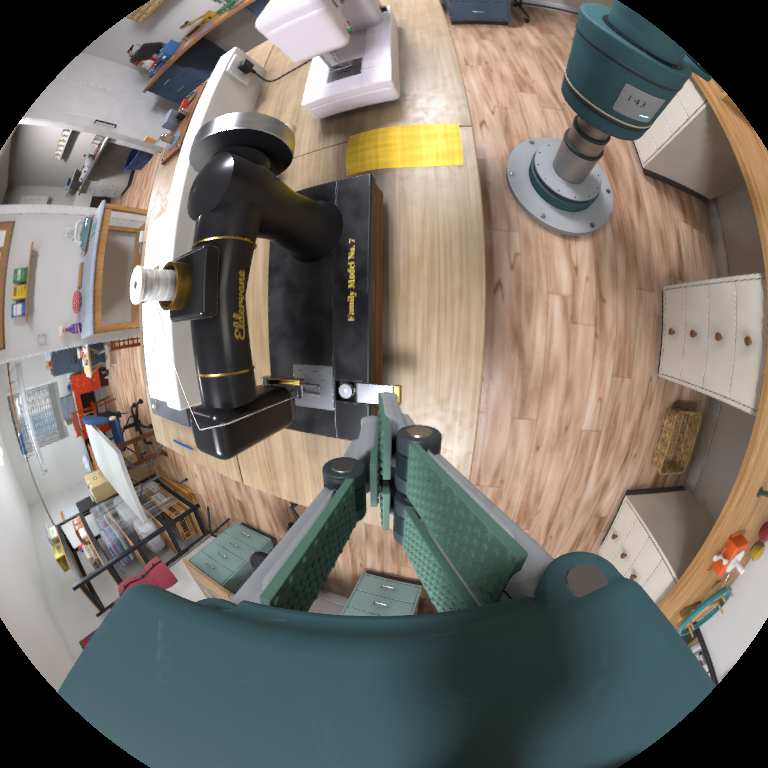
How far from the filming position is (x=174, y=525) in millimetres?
2085

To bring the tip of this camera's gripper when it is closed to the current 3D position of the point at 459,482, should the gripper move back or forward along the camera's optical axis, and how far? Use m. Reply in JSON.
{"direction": "back", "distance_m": 0.094}

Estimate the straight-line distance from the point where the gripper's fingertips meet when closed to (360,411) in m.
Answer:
0.206

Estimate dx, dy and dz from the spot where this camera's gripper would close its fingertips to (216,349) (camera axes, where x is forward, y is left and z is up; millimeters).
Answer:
(28, 140, 69)

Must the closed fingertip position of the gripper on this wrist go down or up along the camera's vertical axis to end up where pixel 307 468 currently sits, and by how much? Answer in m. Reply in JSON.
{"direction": "down", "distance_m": 0.133}

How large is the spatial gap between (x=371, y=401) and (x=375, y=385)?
0.023 metres

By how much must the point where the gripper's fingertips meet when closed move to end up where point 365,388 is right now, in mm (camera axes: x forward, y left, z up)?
(194, 22, 34)

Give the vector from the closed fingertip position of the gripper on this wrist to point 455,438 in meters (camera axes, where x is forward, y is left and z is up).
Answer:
(0.241, -0.116, -0.047)

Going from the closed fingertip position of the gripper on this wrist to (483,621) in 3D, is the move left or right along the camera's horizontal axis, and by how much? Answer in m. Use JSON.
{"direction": "right", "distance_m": 0.021}

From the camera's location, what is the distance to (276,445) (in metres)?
0.536

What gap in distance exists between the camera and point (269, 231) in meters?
0.244

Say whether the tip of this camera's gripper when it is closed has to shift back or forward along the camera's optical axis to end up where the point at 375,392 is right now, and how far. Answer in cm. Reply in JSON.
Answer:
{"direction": "forward", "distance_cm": 19.1}

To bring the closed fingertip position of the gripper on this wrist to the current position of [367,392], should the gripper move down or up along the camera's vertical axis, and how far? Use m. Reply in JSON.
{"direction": "up", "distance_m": 0.028}

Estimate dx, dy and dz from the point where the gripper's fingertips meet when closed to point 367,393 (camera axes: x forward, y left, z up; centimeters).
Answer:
(19.5, 1.9, 2.7)

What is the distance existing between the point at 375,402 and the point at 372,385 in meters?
0.024

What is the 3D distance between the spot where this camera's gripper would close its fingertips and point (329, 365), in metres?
0.227

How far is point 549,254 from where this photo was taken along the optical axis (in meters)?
0.976

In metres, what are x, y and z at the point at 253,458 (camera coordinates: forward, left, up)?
(0.573, 0.308, -0.176)

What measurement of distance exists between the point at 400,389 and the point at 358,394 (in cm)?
6.0

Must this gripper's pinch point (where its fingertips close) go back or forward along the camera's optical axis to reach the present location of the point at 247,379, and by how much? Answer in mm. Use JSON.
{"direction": "forward", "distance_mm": 56}
